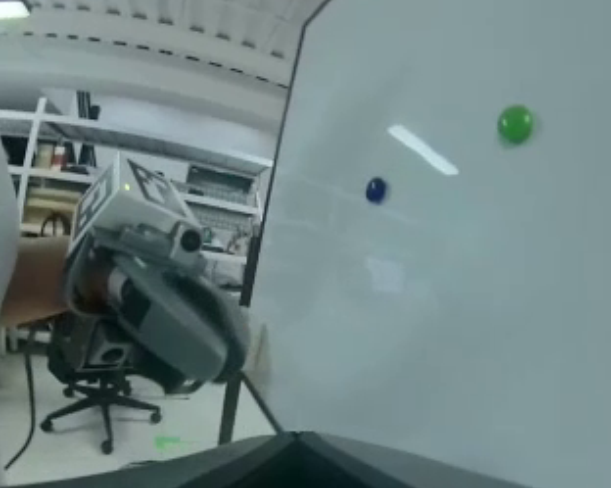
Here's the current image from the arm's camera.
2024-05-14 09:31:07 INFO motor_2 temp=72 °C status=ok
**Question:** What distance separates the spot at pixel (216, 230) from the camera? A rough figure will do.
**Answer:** about 94 in

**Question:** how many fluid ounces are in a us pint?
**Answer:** 16 fluid ounces

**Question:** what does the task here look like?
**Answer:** it looks like someone is using hand-held grippers to work with round magnets on a whiteboard.

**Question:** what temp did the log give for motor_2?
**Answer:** 72 °c

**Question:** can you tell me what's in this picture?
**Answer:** a whiteboard with a green and a blue round magnet on it, with a hand-held gripper device on an arm to the left and shelves and an office chair base behind it.

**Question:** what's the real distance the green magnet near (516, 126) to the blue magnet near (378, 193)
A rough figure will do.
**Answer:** about 6 in

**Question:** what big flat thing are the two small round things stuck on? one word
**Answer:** whiteboard

